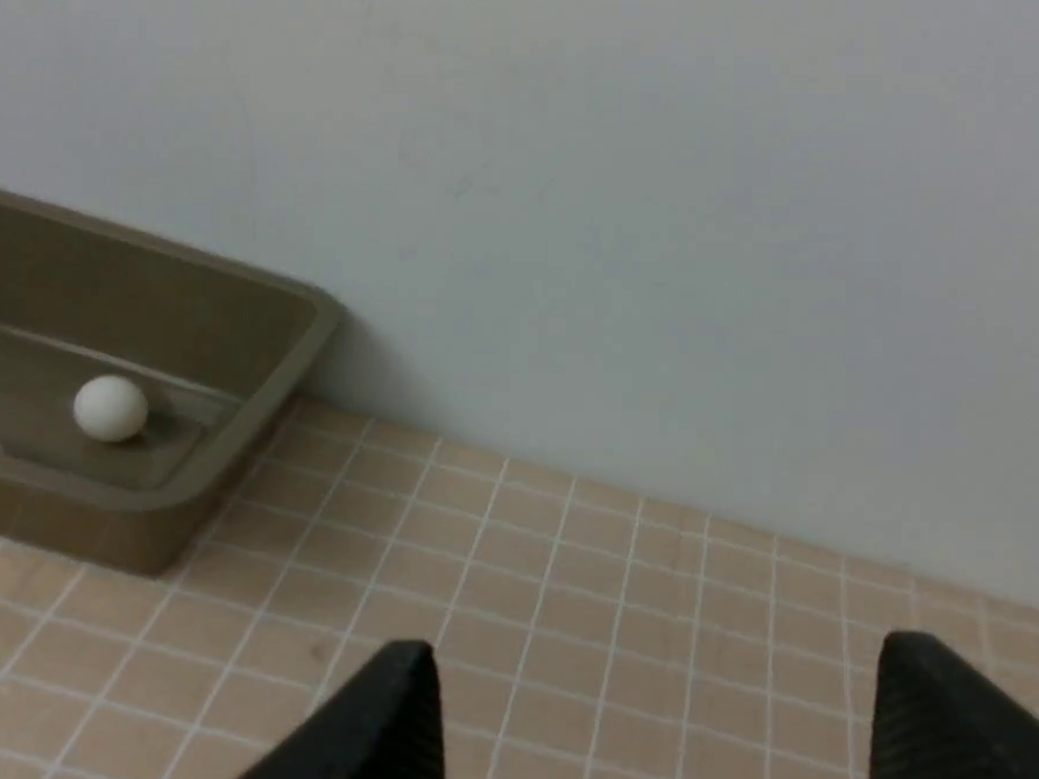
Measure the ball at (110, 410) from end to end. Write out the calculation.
True size ≈ 4.0 cm
Endpoints: (110, 375), (110, 441)
Size in the image = 441 - 375 = 66 px
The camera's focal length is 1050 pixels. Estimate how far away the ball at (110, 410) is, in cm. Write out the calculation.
Distance from the camera = focal length * true size / size in the image = 1050 * 4.0 / 66 = 63.6 cm
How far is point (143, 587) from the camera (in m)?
0.579
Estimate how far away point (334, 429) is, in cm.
71.5
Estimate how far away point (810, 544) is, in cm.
74.0
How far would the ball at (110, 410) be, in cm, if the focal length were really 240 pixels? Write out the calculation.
Distance from the camera = focal length * true size / size in the image = 240 * 4.0 / 66 = 14.5 cm
